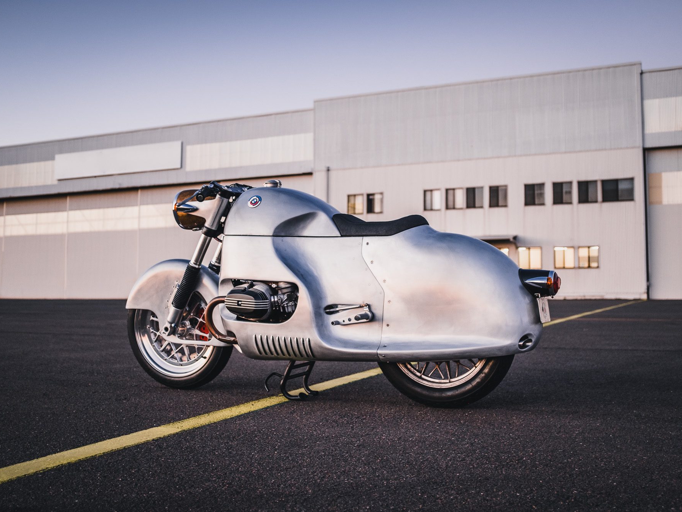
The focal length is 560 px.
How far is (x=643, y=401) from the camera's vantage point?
3622 mm

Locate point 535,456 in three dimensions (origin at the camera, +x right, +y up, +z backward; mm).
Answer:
(864, -889, -2473)

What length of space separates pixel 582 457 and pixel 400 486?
36.0 inches

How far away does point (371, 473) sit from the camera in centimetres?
226

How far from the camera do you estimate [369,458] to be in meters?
2.46

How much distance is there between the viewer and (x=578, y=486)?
2.11m

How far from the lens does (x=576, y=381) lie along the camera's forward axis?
437cm

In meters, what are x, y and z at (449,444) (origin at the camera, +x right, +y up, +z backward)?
(0.52, -0.90, -2.67)

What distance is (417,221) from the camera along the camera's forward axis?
11.3 ft

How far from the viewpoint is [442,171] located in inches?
1112

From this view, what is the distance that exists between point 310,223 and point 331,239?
0.59ft

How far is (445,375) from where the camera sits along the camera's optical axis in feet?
11.7

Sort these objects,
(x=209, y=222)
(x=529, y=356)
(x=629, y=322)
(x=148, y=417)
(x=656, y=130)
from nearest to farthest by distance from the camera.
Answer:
(x=148, y=417), (x=209, y=222), (x=529, y=356), (x=629, y=322), (x=656, y=130)

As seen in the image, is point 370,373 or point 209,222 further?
point 370,373

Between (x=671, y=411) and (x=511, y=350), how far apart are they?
3.75 ft

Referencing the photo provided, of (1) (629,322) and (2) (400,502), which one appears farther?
(1) (629,322)

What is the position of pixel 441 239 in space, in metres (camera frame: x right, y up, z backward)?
(0.60, 0.10, -3.36)

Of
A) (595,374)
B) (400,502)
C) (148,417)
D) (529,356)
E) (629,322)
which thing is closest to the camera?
(400,502)

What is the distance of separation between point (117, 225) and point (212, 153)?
7.70 m

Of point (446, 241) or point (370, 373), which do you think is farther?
point (370, 373)

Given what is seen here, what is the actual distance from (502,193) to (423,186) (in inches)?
153

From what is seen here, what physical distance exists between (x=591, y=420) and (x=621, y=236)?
83.8 feet

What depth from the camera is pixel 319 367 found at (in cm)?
522
